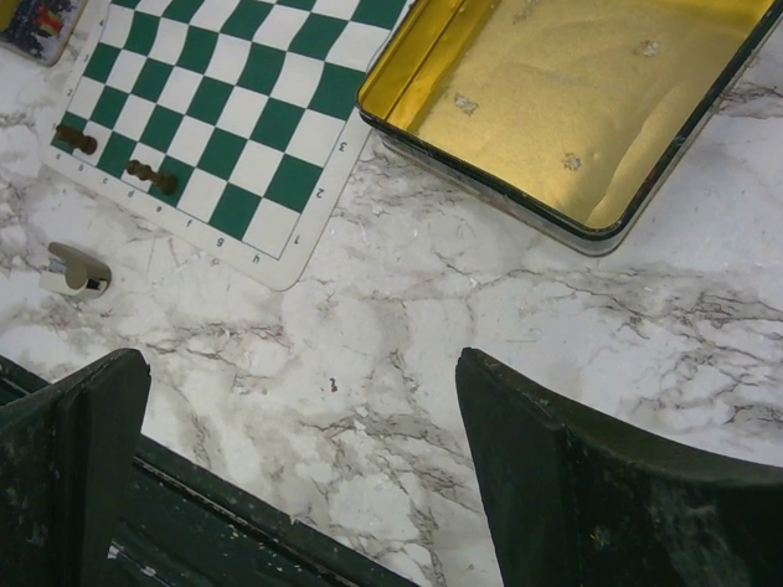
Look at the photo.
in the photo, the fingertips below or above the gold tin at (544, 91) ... below
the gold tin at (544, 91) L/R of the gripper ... right
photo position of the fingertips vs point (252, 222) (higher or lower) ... lower
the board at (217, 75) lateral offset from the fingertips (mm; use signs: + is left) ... 78
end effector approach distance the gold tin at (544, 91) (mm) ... 225
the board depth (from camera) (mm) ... 448
